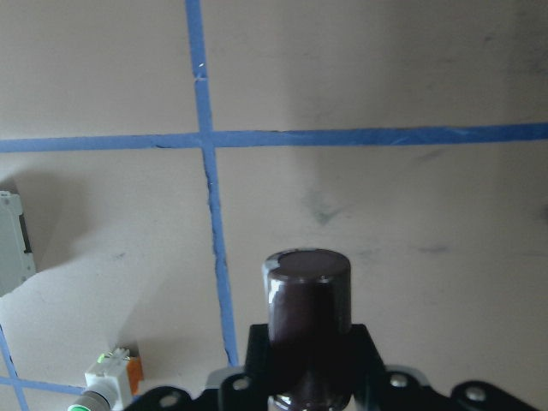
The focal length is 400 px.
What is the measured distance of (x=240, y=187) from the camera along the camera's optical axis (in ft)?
0.910

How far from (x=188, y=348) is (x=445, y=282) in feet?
0.692

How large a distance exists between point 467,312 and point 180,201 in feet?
0.709

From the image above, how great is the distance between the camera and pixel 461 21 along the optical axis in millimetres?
217

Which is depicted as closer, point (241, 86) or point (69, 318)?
point (241, 86)

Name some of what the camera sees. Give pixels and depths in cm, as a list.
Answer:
- capacitor [307,295]: 12.2 cm

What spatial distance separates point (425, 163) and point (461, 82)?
5.0cm

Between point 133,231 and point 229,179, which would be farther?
point 133,231

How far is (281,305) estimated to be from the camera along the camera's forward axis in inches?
4.96

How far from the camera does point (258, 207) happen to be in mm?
279

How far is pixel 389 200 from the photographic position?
10.14 inches

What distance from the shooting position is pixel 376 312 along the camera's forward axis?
11.24 inches

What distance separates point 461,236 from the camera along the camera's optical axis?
0.255 m

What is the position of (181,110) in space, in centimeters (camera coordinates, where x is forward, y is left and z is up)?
(26.9, 6.5, 6.4)

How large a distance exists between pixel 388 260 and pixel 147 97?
199mm

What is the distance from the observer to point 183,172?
0.283 meters

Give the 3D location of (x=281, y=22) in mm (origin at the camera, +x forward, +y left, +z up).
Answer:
(238, -2, 109)

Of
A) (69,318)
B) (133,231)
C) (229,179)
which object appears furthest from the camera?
(69,318)
